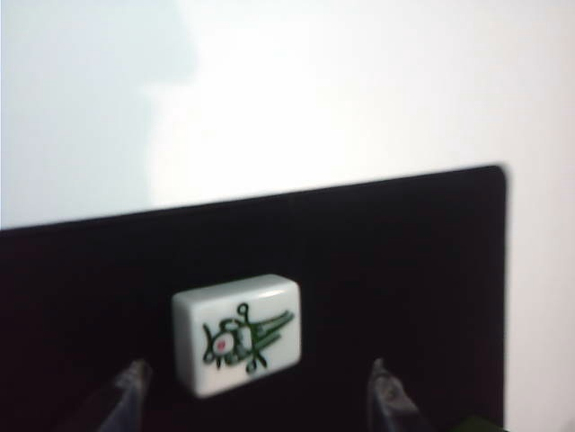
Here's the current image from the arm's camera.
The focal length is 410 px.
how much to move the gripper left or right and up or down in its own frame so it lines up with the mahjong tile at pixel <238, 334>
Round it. The gripper should go 1 cm to the left and 3 cm down.
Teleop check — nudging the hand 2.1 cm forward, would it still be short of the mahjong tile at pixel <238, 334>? Yes
